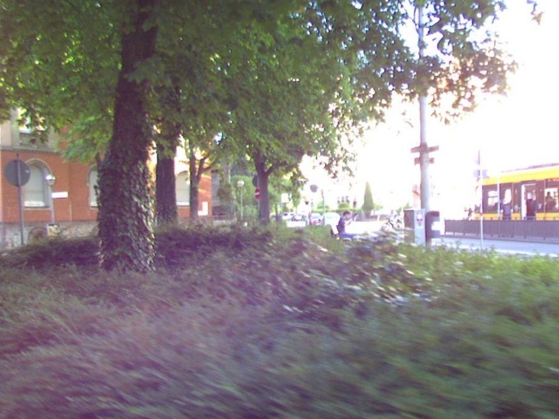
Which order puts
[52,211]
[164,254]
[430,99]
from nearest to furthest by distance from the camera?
[164,254] < [430,99] < [52,211]

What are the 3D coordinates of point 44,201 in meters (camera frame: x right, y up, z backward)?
(-13.34, 0.42, -36.57)

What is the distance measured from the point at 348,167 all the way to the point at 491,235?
7.68 metres

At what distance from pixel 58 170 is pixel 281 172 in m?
14.6

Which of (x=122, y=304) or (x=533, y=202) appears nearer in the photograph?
(x=122, y=304)

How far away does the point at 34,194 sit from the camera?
3610cm

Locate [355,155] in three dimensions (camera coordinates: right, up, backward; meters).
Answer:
(3.72, 2.55, -29.67)

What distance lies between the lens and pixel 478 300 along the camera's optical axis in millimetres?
4326

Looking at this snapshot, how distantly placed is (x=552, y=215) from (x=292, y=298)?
24720 mm

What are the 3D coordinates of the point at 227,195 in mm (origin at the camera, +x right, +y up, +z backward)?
(-4073, 1069, -50349)

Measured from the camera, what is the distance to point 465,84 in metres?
10.6

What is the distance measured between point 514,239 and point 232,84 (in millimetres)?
22427

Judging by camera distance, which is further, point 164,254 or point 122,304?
point 164,254

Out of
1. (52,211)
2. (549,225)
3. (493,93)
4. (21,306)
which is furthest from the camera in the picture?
(52,211)

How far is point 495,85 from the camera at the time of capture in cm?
1024

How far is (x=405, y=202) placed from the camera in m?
77.6

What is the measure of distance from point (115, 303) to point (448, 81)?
22.7 feet

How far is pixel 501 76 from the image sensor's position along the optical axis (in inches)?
393

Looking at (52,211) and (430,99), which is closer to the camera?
(430,99)

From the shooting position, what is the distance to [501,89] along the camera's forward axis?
1037 centimetres

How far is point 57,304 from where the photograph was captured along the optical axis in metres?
5.68

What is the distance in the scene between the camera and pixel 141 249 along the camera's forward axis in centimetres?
908

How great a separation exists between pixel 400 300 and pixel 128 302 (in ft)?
8.11
